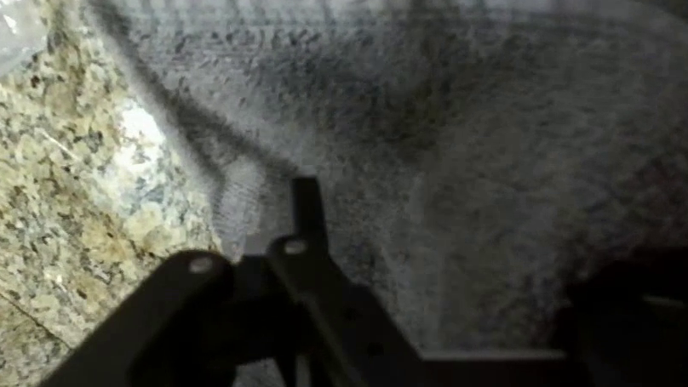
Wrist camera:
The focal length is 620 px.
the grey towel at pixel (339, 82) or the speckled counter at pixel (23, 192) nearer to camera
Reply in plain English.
Closer: the grey towel
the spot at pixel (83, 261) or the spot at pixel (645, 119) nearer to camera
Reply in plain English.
Closer: the spot at pixel (645, 119)
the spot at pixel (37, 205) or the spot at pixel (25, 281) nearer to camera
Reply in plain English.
Closer: the spot at pixel (37, 205)
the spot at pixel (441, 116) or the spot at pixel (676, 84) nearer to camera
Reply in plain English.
Closer: the spot at pixel (676, 84)
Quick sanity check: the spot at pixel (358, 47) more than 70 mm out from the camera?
Yep
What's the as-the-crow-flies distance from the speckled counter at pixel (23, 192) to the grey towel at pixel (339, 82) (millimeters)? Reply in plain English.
200 mm
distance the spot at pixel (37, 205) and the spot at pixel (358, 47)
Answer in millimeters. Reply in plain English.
The distance is about 207 mm.
